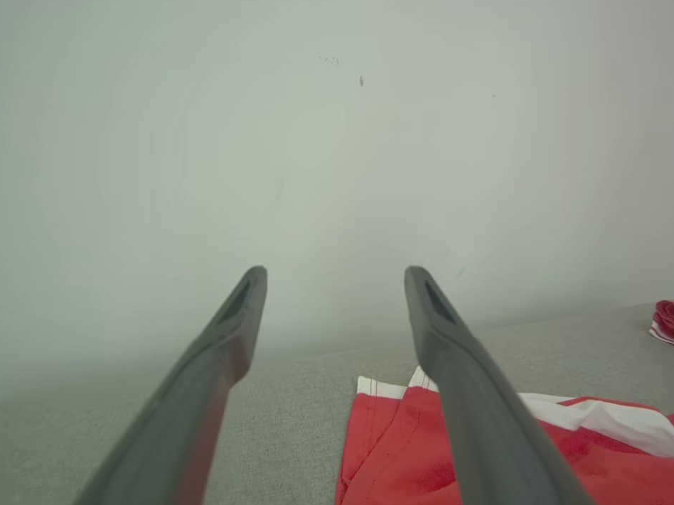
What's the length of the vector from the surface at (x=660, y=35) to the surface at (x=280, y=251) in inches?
About 21.5 in

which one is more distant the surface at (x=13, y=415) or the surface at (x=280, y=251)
The surface at (x=280, y=251)

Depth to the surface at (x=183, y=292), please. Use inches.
About 15.6 in

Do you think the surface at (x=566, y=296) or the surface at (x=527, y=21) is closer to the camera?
The surface at (x=527, y=21)

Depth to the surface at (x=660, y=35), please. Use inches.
About 16.1 in

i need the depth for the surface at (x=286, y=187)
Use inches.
About 14.7 in

